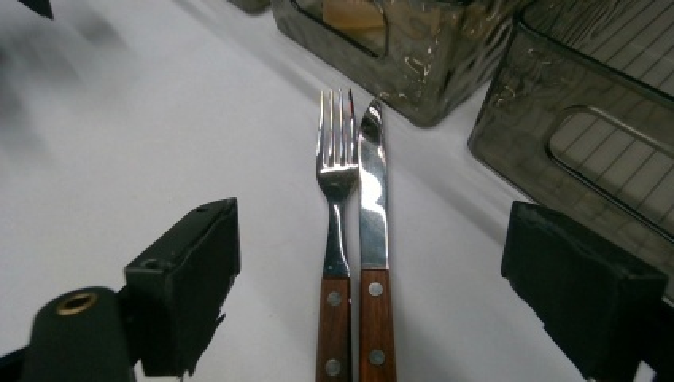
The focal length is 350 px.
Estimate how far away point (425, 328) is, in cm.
14.7
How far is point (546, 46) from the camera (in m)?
0.121
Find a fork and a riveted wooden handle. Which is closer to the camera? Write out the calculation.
Fork: at (336, 147), depth ≈ 19.9 cm
Riveted wooden handle: at (377, 346), depth ≈ 13.7 cm
Compare the depths: 13.7 < 19.9
Closer: riveted wooden handle
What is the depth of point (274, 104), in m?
0.221
